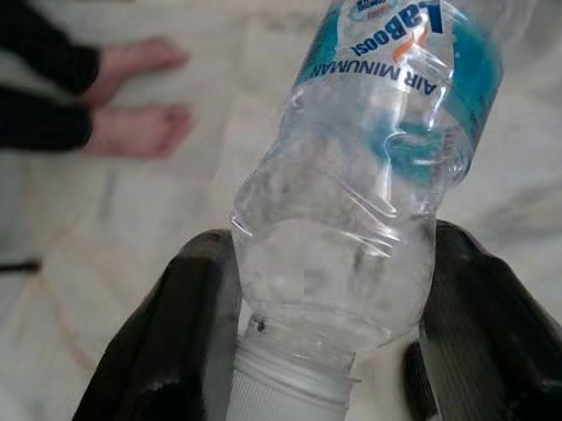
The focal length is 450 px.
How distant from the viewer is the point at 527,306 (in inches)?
2.61

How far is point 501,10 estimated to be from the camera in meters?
0.105

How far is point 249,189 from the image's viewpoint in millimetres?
99

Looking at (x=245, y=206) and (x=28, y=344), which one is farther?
(x=28, y=344)

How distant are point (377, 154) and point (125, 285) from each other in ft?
2.553

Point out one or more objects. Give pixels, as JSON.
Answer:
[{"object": "clear plastic bottle", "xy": [374, 168]}]

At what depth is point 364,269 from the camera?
0.084 m

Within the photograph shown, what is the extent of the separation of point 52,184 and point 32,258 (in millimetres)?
142

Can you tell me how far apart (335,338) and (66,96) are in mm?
865

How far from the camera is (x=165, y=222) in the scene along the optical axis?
795 mm

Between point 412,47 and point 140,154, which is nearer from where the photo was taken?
point 412,47

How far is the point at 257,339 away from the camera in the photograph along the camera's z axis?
0.286 ft

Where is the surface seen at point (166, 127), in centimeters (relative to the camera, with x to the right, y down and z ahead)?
(-20.4, -14.9, 80.0)

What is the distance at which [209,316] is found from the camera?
68 millimetres

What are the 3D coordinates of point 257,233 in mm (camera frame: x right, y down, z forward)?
(-5, 4, 92)

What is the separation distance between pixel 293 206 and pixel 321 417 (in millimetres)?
41

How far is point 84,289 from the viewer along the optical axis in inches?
31.85
